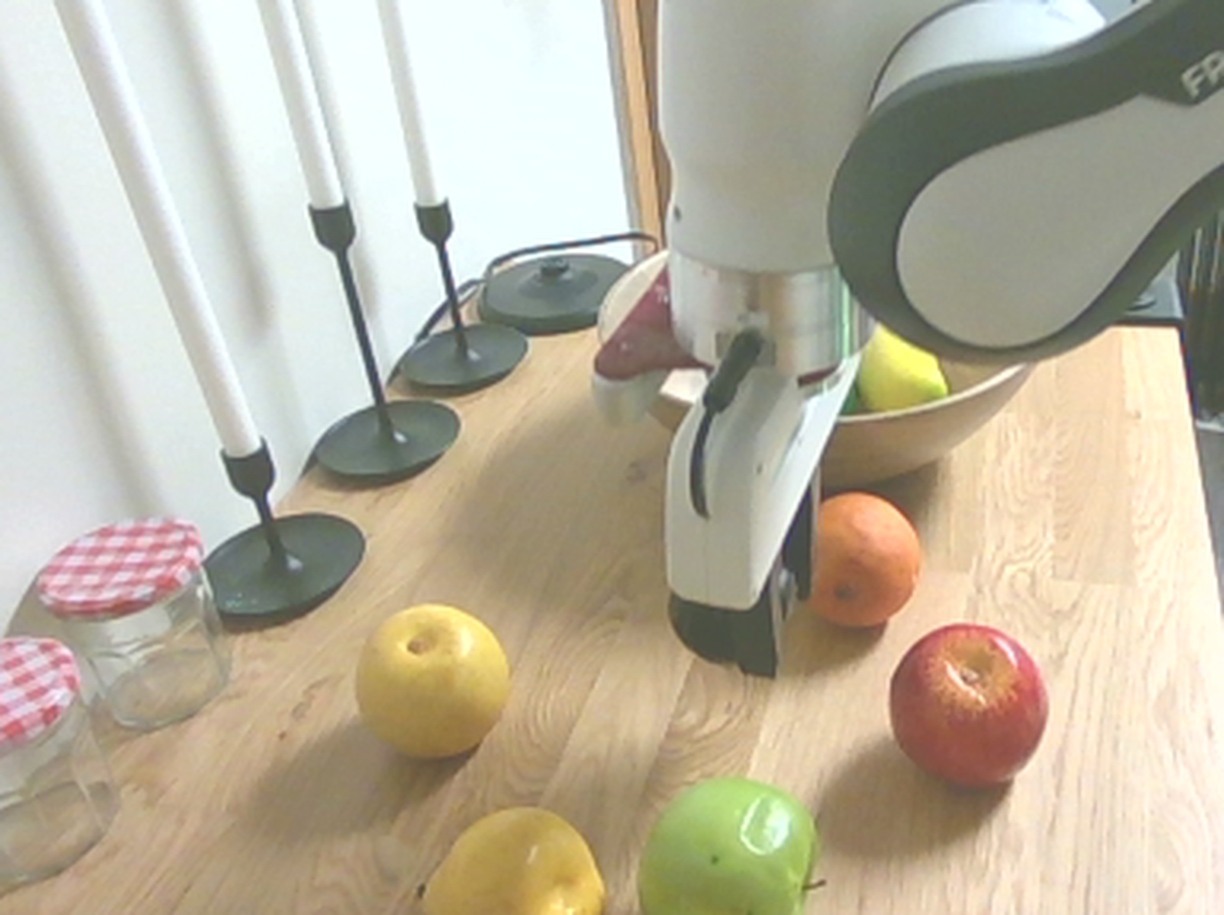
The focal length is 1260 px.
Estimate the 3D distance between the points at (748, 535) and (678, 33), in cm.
18.6
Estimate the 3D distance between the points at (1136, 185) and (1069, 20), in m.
0.099
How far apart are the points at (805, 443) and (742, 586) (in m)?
0.086
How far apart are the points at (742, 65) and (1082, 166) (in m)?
0.137
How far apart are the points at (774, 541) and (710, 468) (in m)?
0.065
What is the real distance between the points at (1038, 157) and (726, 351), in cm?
17.9
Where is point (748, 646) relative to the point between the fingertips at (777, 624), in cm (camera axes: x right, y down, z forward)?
-1.4, 0.5, -3.0
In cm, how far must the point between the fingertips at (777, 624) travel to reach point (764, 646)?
3.5
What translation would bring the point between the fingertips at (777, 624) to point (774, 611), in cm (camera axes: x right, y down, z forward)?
-0.2, -1.6, -5.4
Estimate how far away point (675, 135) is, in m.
0.469
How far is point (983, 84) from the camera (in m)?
0.361
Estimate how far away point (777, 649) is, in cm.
59.8
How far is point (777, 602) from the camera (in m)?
0.573
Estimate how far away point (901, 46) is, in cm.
45.3
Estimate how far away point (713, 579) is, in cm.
49.0
